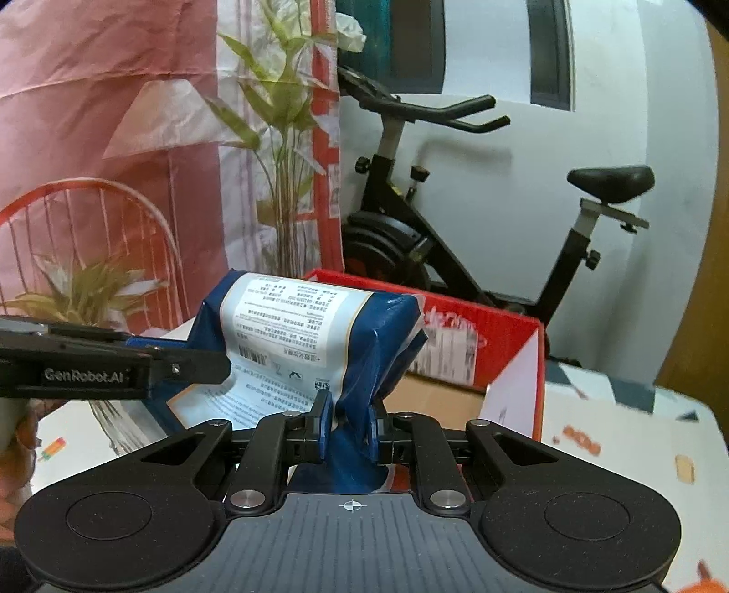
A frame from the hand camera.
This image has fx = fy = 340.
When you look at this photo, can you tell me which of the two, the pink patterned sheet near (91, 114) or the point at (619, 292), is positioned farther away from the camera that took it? point at (619, 292)
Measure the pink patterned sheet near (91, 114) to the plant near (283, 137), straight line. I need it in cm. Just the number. 42.3
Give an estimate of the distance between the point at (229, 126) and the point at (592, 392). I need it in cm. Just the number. 76.2
